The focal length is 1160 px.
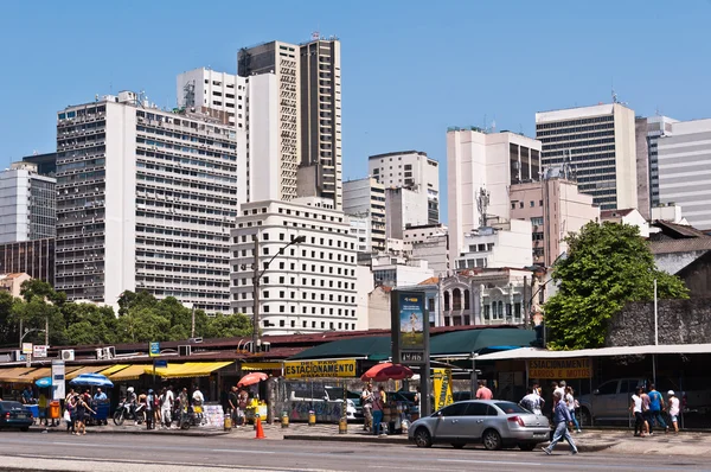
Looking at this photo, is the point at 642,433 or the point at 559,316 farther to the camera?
the point at 559,316

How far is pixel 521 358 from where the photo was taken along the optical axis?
43.6 meters

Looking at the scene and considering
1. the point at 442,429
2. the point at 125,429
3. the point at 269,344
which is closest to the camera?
the point at 442,429

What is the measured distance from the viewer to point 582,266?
5450 cm

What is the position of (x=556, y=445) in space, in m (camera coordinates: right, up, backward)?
(5.77, -6.01, -33.28)

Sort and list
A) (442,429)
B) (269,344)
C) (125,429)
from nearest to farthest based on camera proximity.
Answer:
(442,429), (125,429), (269,344)

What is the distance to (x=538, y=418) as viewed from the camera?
3306 cm

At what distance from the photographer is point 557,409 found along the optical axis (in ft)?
102

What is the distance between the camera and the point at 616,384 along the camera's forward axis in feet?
135

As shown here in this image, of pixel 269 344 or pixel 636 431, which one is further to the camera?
pixel 269 344

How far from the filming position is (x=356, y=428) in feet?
151

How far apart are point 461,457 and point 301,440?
12.6 metres

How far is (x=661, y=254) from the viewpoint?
66.9 meters

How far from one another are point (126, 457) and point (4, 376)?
144ft

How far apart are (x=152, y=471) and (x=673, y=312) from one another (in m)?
26.3

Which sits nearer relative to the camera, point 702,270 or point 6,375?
point 702,270

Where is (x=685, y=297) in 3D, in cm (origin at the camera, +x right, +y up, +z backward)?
(1552, -287, -5447)

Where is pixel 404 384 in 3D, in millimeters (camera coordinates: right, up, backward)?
(2291, -6928, -53969)

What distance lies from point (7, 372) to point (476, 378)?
34816 mm

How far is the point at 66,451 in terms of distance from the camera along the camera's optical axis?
33.0 meters

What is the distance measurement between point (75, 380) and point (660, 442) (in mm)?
32012

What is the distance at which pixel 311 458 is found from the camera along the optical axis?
1137 inches

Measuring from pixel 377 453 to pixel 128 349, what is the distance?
149 ft
